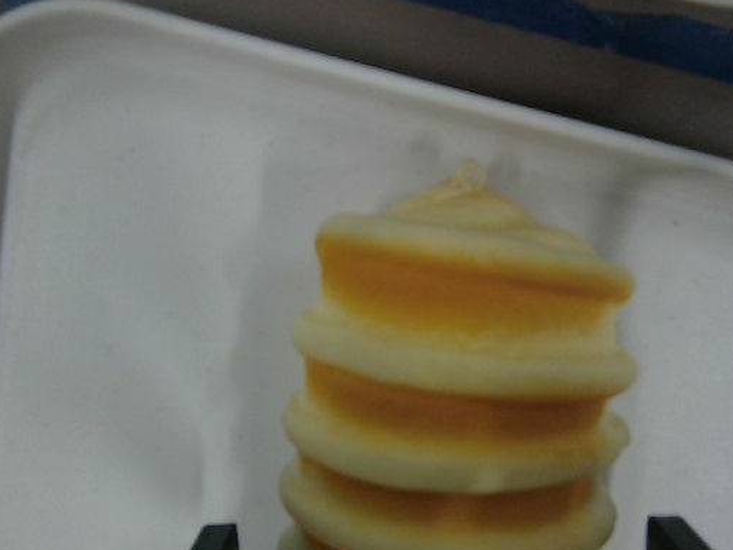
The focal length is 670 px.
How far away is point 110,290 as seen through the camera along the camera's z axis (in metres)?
0.150

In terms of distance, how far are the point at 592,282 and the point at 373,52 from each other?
6.5 cm

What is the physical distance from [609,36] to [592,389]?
0.071 metres

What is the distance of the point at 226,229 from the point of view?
0.478 feet

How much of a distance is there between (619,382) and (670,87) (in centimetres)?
6.1

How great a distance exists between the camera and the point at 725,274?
14.0 cm

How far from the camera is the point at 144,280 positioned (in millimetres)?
149

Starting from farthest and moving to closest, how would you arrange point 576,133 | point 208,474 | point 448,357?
point 208,474, point 576,133, point 448,357

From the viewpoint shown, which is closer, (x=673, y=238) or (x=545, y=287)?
(x=545, y=287)

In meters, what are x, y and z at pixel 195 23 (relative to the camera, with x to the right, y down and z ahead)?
(-0.032, -0.047, 0.128)

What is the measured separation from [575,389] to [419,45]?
0.246ft

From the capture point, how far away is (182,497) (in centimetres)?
16.0

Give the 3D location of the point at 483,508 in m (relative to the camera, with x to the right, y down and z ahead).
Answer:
(0.019, 0.038, 0.107)

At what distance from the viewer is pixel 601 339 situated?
0.384 feet

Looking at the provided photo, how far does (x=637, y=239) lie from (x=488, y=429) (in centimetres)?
6.0

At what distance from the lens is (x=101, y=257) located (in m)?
0.149

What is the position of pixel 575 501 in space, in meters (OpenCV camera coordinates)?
(0.036, 0.039, 0.113)

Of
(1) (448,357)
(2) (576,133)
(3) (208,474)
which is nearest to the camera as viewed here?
(1) (448,357)

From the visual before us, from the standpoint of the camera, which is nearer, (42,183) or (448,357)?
(448,357)

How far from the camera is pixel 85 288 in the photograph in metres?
0.150

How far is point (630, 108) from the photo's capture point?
0.136 metres

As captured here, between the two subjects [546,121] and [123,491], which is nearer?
[546,121]

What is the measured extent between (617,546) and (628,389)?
40 mm
